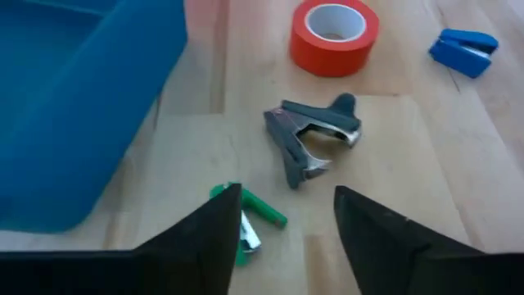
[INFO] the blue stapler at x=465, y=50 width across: 1.5 in
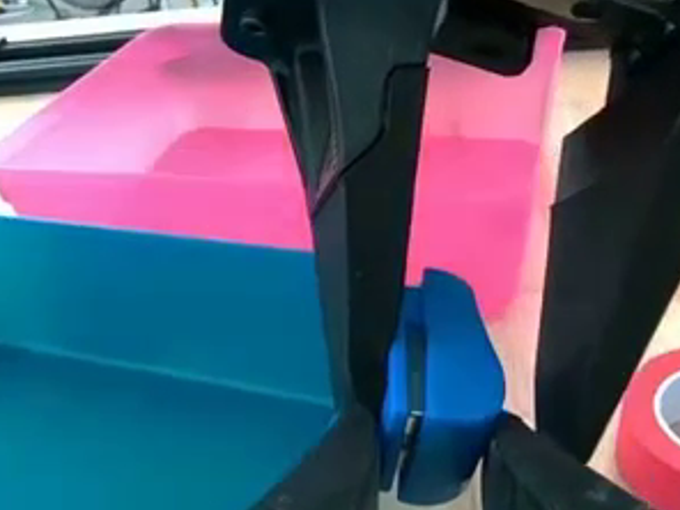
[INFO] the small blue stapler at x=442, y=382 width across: 0.6 in
